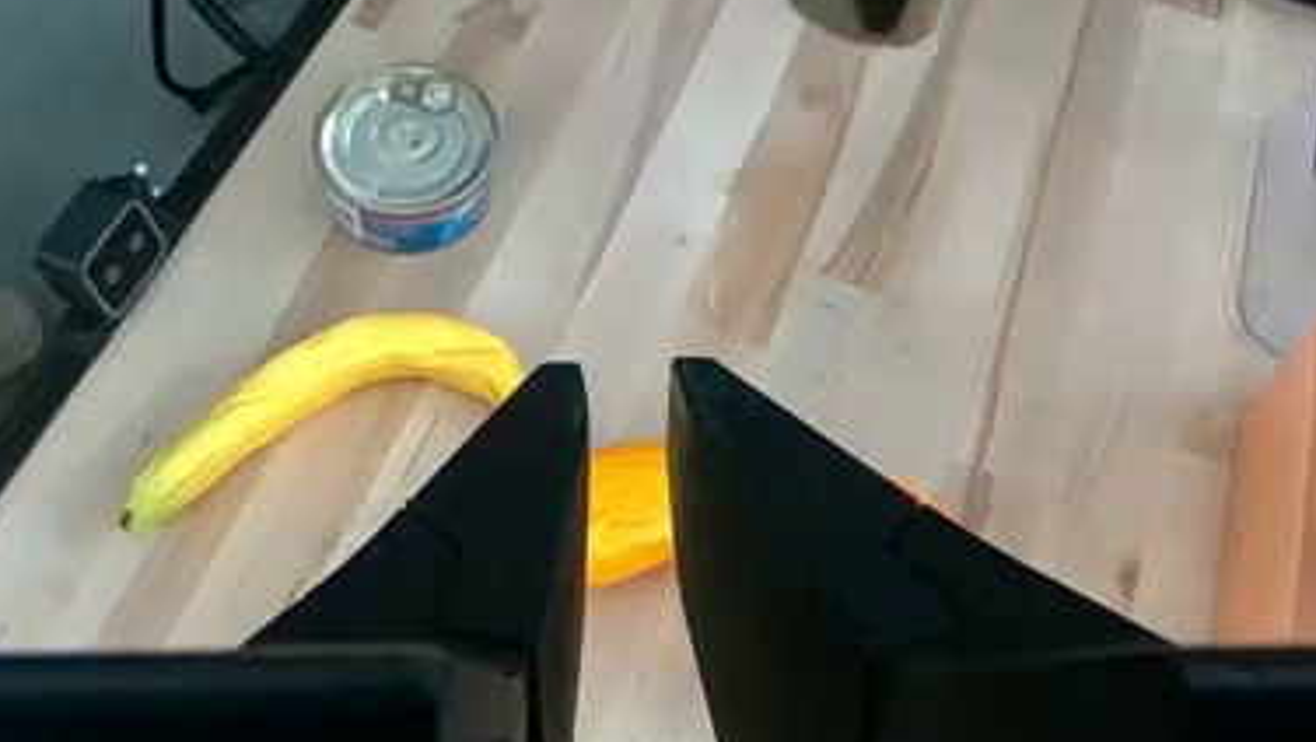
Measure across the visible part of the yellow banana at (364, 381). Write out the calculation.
Actual size ~ 14.6 cm
Edges: (156, 457), (492, 336)
Size in the image = sqrt((492 - 156)**2 + (457 - 336)**2) = 357 px
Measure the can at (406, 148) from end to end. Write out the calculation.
Actual size ~ 9.0 cm
Edges: (406, 64), (406, 250)
Size in the image = 250 - 64 = 186 px
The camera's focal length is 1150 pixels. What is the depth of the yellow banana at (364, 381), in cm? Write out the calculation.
Distance from the camera = focal length * actual size / size in the image = 1150 * 14.6 / 357 = 47.0 cm
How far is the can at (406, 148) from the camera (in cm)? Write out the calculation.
Distance from the camera = focal length * actual size / size in the image = 1150 * 9.0 / 186 = 55.6 cm
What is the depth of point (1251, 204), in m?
0.568
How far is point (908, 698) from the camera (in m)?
0.056
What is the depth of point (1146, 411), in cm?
50.9
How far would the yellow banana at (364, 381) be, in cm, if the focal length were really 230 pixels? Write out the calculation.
Distance from the camera = focal length * actual size / size in the image = 230 * 14.6 / 357 = 9.4 cm
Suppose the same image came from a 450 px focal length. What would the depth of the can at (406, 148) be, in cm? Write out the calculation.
Distance from the camera = focal length * actual size / size in the image = 450 * 9.0 / 186 = 21.8 cm
